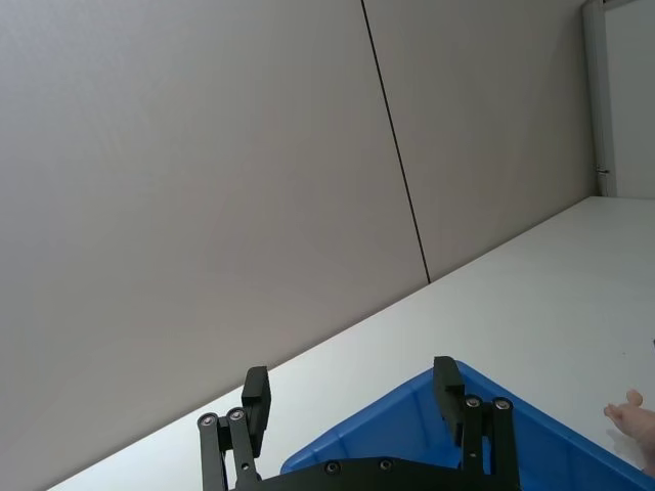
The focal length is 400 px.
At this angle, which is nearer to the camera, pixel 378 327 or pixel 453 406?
pixel 453 406

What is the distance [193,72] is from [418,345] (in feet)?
1.37

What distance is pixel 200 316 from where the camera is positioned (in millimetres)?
484

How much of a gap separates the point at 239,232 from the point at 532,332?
1.204 feet

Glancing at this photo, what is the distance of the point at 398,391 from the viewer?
332 millimetres

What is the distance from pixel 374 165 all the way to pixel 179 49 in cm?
28.2

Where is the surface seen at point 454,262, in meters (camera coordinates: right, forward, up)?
(0.208, 0.668, -0.039)

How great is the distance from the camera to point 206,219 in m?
0.47

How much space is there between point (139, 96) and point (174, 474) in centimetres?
39.5

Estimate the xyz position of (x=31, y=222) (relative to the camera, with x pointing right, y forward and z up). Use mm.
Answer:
(-296, 397, 17)

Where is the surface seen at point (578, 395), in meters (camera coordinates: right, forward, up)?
(0.228, 0.365, -0.143)

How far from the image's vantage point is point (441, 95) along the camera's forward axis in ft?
1.97

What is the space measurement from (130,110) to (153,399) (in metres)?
0.33

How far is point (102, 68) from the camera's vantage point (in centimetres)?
40.7

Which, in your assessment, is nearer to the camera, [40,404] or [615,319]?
[40,404]

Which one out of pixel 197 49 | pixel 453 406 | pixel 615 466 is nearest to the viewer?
pixel 453 406

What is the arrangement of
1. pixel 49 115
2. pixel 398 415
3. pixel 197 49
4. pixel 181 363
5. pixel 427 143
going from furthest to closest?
pixel 427 143 > pixel 181 363 > pixel 197 49 > pixel 49 115 > pixel 398 415

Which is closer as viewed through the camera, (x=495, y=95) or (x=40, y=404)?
(x=40, y=404)

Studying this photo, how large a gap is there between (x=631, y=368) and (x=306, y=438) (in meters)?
0.32

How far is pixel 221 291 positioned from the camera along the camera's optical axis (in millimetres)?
494

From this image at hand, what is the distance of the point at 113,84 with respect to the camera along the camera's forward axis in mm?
413

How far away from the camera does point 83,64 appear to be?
0.40 meters

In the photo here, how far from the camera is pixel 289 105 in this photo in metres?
0.50
